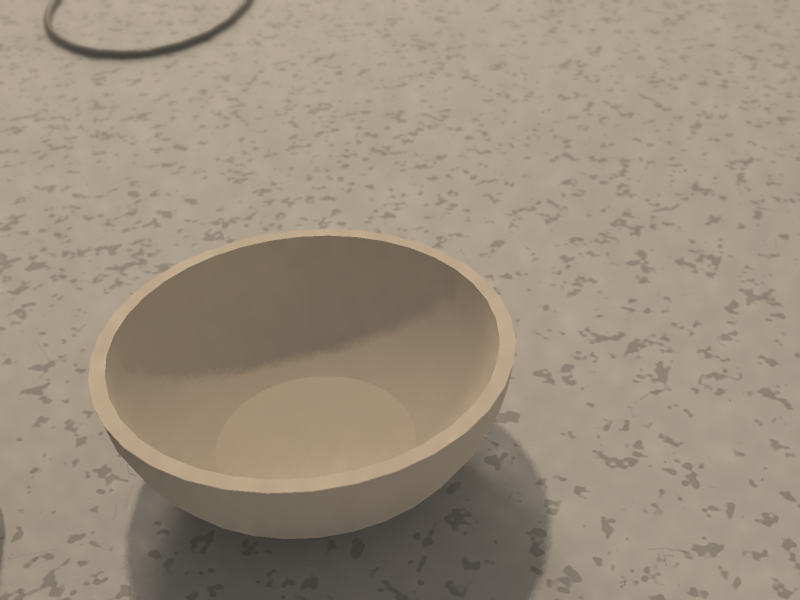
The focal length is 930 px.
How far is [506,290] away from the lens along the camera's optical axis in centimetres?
24.9

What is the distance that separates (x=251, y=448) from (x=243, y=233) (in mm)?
97

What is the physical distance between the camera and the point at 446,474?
6.45 inches

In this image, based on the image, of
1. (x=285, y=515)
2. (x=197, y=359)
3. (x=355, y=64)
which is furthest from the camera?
(x=355, y=64)

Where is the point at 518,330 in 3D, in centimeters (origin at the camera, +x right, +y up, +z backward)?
(3.0, -0.8, -23.4)

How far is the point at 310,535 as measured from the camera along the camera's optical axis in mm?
162

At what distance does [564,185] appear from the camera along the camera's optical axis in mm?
295

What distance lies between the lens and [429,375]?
0.676 ft

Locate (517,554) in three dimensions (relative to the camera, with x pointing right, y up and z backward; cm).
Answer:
(2.2, -4.8, -17.7)

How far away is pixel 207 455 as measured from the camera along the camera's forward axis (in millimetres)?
194

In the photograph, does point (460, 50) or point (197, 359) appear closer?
point (197, 359)

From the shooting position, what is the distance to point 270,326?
217 mm

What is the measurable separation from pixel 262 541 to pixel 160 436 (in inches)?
1.18

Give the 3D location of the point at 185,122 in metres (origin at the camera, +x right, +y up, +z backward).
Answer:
(-0.079, 0.066, -0.344)

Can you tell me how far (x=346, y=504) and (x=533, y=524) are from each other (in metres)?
0.047

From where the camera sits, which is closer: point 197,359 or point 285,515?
point 285,515

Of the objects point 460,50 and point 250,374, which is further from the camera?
point 460,50

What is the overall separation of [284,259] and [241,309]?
0.015 m

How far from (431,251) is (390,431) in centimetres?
4.1

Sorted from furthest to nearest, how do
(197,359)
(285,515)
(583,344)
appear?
(583,344) → (197,359) → (285,515)

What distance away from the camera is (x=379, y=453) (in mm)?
194

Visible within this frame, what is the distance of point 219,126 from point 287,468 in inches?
7.23

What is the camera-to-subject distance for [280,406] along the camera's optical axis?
0.680 ft
